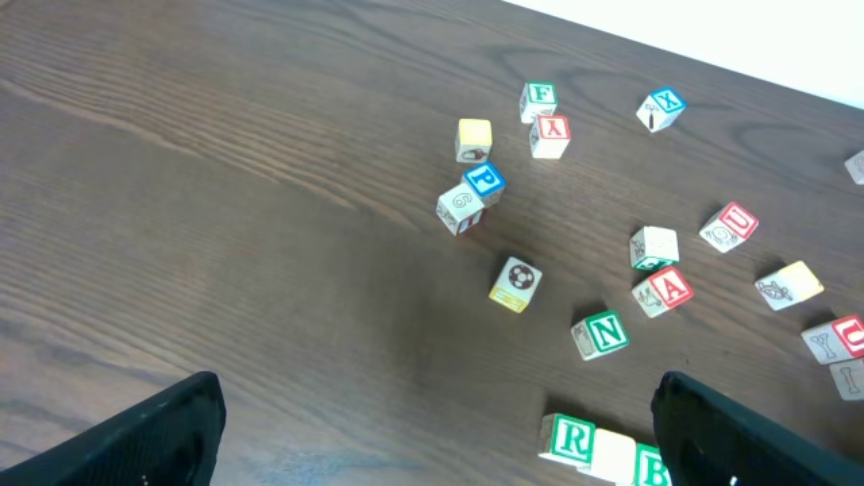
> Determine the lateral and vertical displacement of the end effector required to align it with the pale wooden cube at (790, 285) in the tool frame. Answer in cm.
right: 30.9 / down: 12.7
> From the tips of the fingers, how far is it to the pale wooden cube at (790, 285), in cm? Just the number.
42.0
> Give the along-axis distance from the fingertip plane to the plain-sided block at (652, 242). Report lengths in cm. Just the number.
27.4
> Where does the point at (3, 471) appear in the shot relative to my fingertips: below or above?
below
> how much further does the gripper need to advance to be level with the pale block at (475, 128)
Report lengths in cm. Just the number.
35.4
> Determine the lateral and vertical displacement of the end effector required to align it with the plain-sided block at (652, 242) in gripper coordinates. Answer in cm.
right: 19.1 / down: 9.5
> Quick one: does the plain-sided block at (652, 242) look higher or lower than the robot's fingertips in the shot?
higher
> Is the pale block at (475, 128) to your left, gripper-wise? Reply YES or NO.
NO
